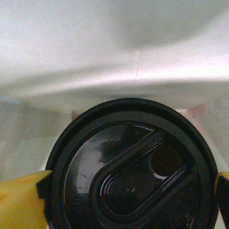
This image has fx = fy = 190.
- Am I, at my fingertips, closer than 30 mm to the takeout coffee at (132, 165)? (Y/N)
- Y
